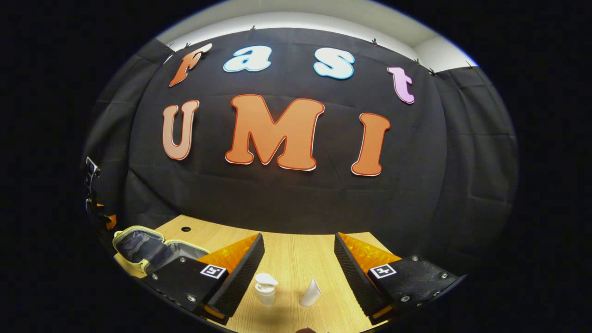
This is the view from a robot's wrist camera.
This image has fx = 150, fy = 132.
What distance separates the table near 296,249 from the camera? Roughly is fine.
approx. 55 cm
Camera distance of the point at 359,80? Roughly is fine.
approx. 50 cm
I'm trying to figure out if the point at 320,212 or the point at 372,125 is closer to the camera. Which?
the point at 372,125
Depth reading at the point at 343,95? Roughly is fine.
approx. 52 cm
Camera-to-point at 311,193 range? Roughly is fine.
approx. 61 cm
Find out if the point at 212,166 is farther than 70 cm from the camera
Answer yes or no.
no
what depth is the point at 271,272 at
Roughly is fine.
approx. 40 cm
